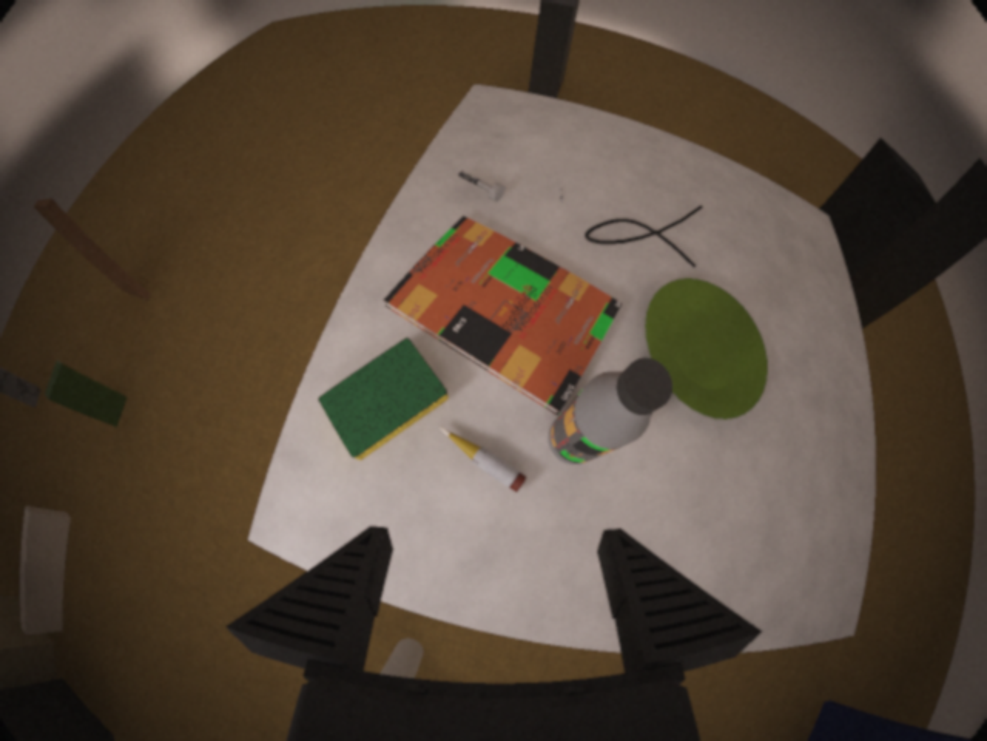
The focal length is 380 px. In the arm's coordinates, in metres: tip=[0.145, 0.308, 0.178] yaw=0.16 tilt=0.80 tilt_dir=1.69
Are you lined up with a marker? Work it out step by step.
Marker: at (489, 462)
Where the gripper would land, going straight down: (481, 518)
Offset right in the picture ≈ 0.005 m
Offset up in the picture ≈ 0.051 m
Picture right, in the arm's axes = (cos(yaw), sin(yaw)) = (cos(0.16), sin(0.16)) = (0.987, 0.159)
Picture up, in the arm's axes = (-sin(yaw), cos(yaw)) = (-0.159, 0.987)
Move = offset right × picture right + offset up × picture up = 0.005 × (0.987, 0.159) + 0.051 × (-0.159, 0.987) = (-0.003, 0.051) m
New position = tip + move = (0.145, 0.308) + (-0.003, 0.051) = (0.142, 0.359) m
Distance to move = √((-0.003)² + 0.051²) = 0.051 m
Lined up (within 0.02 m)? 0.051 ≥ 0.02, so no
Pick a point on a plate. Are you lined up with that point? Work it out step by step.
Plate: at (707, 348)
Where the gripper would land, going straight down: (481, 518)
Offset right in the picture ≈ 0.254 m
Offset up in the picture ≈ 0.177 m
Picture right, in the arm's axes = (cos(yaw), sin(yaw)) = (cos(0.16), sin(0.16)) = (0.987, 0.159)
Picture up, in the arm's axes = (-sin(yaw), cos(yaw)) = (-0.159, 0.987)
Move = offset right × picture right + offset up × picture up = 0.254 × (0.987, 0.159) + 0.177 × (-0.159, 0.987) = (0.223, 0.215) m
New position = tip + move = (0.145, 0.308) + (0.223, 0.215) = (0.368, 0.523) m
Distance to move = √(0.223² + 0.215²) = 0.310 m
Lined up (within 0.02 m)? 0.310 ≥ 0.02, so no
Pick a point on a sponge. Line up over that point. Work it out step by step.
Sponge: at (383, 399)
Where the gripper would land, going straight down: (481, 518)
Offset right in the picture ≈ -0.092 m
Offset up in the picture ≈ 0.102 m
Picture right, in the arm's axes = (cos(yaw), sin(yaw)) = (cos(0.16), sin(0.16)) = (0.987, 0.159)
Picture up, in the arm's axes = (-sin(yaw), cos(yaw)) = (-0.159, 0.987)
Move = offset right × picture right + offset up × picture up = -0.092 × (0.987, 0.159) + 0.102 × (-0.159, 0.987) = (-0.107, 0.086) m
New position = tip + move = (0.145, 0.308) + (-0.107, 0.086) = (0.038, 0.394) m
Distance to move = √((-0.107)² + 0.086²) = 0.137 m
Lined up already (within 0.02 m)? 0.137 ≥ 0.02, so no
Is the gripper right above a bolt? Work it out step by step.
Bolt: at (494, 190)
Where the gripper would land, going straight down: (481, 518)
Offset right in the picture ≈ 0.004 m
Offset up in the picture ≈ 0.371 m
Picture right, in the arm's axes = (cos(yaw), sin(yaw)) = (cos(0.16), sin(0.16)) = (0.987, 0.159)
Picture up, in the arm's axes = (-sin(yaw), cos(yaw)) = (-0.159, 0.987)
Move = offset right × picture right + offset up × picture up = 0.004 × (0.987, 0.159) + 0.371 × (-0.159, 0.987) = (-0.055, 0.367) m
New position = tip + move = (0.145, 0.308) + (-0.055, 0.367) = (0.090, 0.675) m
Distance to move = √((-0.055)² + 0.367²) = 0.371 m
Lined up (within 0.02 m)? 0.371 ≥ 0.02, so no
